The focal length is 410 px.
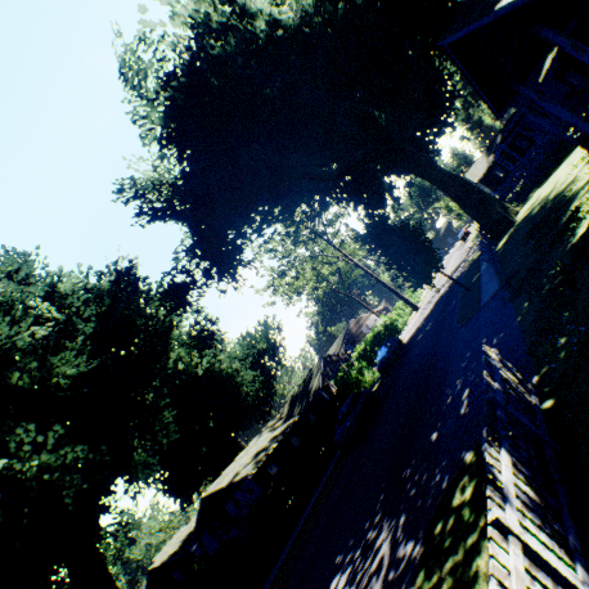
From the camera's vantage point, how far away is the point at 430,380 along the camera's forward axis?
17.5 metres

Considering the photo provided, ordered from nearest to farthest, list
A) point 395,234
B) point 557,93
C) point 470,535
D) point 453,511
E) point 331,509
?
point 470,535, point 453,511, point 331,509, point 395,234, point 557,93

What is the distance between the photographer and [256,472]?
40048mm

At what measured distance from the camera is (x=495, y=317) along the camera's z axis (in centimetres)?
1467

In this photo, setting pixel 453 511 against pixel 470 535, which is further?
pixel 453 511

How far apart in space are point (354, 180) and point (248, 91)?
16330 millimetres

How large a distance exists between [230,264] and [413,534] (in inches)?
1009

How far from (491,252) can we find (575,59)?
435 inches

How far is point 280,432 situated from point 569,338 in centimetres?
3922

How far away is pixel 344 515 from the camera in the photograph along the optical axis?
15.3 meters

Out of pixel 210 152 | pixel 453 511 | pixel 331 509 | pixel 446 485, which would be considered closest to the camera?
pixel 453 511

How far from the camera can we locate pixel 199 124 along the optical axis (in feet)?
80.3

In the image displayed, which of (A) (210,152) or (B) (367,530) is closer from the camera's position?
(B) (367,530)

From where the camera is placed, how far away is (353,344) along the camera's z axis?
6667 cm

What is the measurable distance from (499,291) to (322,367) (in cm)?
3317

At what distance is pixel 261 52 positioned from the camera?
76.4 ft

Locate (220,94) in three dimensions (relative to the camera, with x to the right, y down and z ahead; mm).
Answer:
(-4020, -10978, 21787)

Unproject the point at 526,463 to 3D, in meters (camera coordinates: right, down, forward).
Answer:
(2.97, 2.13, 5.31)

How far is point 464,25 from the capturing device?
27.5ft

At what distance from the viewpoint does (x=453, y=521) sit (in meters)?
7.50

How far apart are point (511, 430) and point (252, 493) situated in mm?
37743

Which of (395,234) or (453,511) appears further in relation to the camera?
(395,234)

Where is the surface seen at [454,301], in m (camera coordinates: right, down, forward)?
(11.03, 0.42, 27.74)
